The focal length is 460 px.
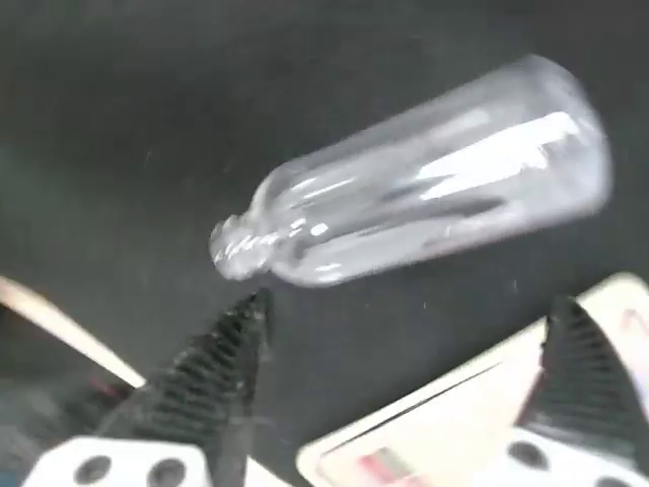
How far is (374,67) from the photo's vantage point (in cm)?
14.6

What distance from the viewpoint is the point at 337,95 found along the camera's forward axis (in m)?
0.15

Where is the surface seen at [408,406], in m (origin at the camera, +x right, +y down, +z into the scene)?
(0.040, 0.075, 0.207)

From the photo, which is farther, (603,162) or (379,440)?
(379,440)

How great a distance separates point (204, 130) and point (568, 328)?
0.404 ft

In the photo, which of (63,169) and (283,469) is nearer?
(63,169)

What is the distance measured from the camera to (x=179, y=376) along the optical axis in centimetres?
9.6

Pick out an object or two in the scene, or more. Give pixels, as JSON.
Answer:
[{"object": "clear topless bottle", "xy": [416, 203]}]

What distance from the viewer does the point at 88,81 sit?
0.493 feet

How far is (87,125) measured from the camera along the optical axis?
15.7 cm

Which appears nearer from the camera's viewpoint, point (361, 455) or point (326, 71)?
point (326, 71)

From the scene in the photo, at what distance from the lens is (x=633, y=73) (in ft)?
0.48

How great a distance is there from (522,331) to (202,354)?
0.456 ft

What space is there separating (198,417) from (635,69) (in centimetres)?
16.1

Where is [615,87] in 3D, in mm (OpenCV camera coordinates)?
(95, -49, 148)

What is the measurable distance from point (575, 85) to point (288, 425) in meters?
0.18

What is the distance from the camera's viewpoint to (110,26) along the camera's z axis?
0.465 feet

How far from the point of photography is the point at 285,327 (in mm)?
189
